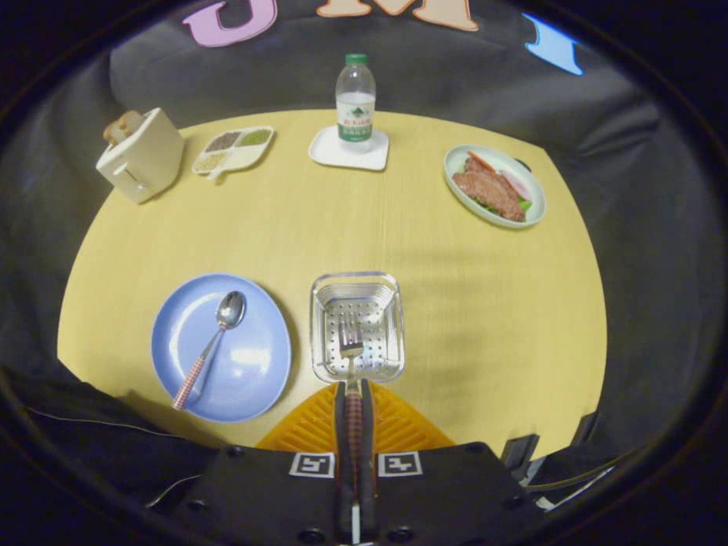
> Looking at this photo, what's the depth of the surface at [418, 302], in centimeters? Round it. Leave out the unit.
31
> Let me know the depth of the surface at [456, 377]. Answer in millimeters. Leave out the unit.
270
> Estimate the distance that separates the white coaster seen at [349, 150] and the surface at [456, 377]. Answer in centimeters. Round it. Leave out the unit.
43
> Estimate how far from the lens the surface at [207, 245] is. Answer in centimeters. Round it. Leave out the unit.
33
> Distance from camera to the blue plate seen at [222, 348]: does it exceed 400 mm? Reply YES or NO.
NO.
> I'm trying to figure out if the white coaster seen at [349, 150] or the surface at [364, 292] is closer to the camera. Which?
surface at [364, 292]
